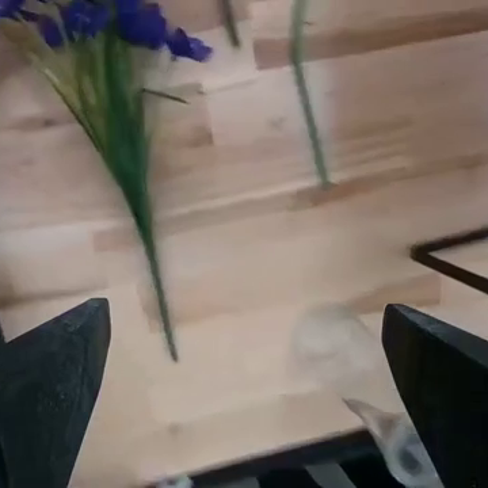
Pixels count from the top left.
### If a robot sorting these two by position mixed up its rule and ordered them left-to-right instead of right-to-left, which comes first, the green stem seen at (x=316, y=140) or the flower seen at (x=187, y=46)?
the flower

### The gripper is over the green stem seen at (x=316, y=140) and must go to the flower seen at (x=187, y=46). Which way across the image should it move, left or right?
left

### After mirroring the image left-to-right, which would appear higher, the green stem seen at (x=316, y=140) or the flower seen at (x=187, y=46)?
the flower

